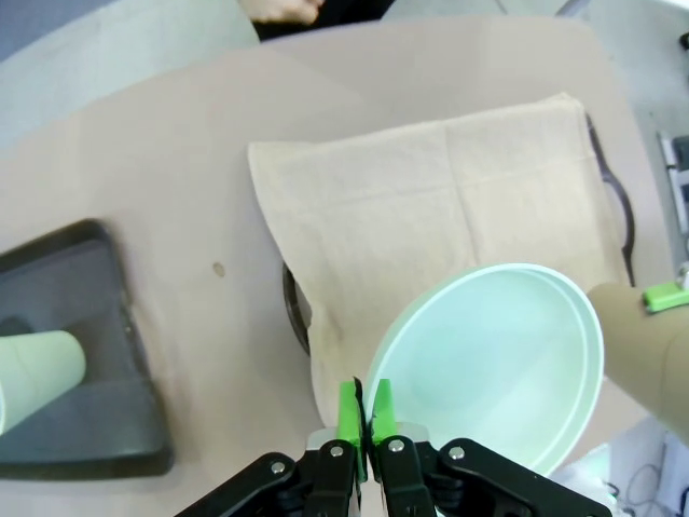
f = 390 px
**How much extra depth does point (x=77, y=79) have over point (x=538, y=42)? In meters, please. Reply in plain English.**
0.792 metres behind.

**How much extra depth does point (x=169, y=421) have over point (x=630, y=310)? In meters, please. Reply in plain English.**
0.174 metres behind.

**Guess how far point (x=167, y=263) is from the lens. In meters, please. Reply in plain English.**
Roughly 0.381 metres from the viewpoint.

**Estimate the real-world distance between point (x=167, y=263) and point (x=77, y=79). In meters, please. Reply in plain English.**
It's about 1.438 metres.

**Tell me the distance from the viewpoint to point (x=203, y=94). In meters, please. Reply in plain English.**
The camera is 0.389 metres from point (x=203, y=94).

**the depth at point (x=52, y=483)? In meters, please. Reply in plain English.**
I'd say 0.357 metres.

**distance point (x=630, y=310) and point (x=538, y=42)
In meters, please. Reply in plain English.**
Just about 0.398 metres.

